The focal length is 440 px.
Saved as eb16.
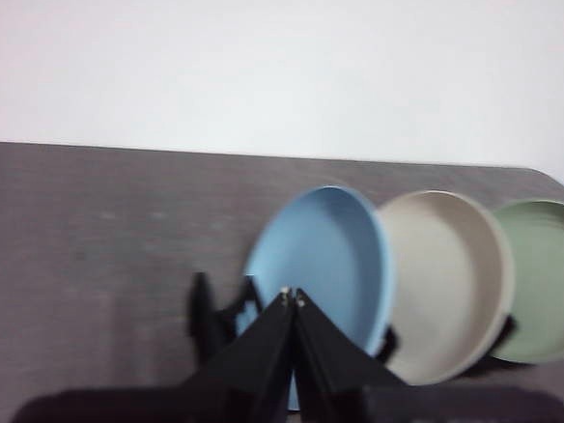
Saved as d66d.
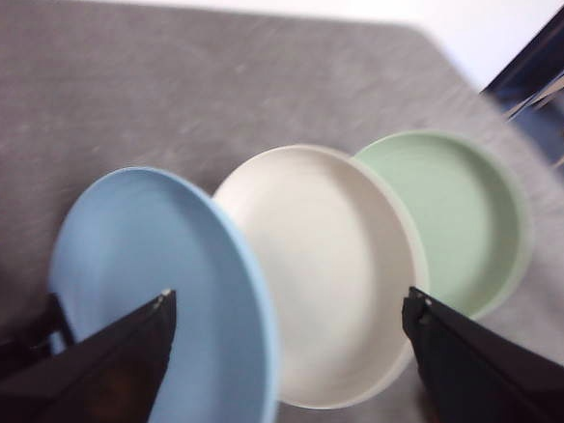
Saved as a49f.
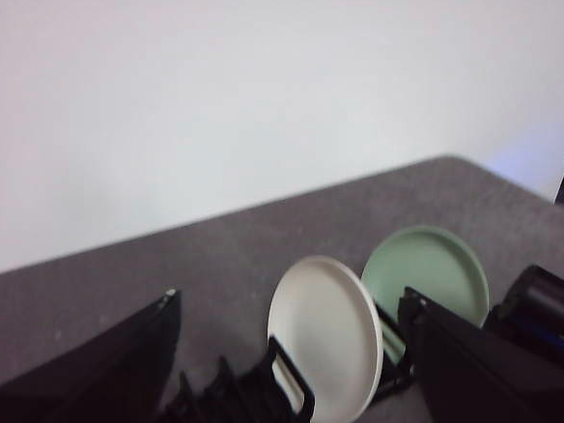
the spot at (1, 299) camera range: 0.737 m
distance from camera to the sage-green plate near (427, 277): 0.626 m
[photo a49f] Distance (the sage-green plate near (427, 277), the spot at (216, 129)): 0.488 m
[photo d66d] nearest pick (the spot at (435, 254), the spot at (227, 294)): the spot at (227, 294)
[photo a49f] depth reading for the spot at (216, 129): 0.869 m
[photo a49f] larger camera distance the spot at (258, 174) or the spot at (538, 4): the spot at (538, 4)
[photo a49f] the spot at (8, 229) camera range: 0.769 m
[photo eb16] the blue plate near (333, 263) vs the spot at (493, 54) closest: the blue plate near (333, 263)
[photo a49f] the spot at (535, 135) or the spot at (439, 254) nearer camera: the spot at (439, 254)
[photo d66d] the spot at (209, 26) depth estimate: 0.669 m
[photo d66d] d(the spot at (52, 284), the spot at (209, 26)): 0.484 m
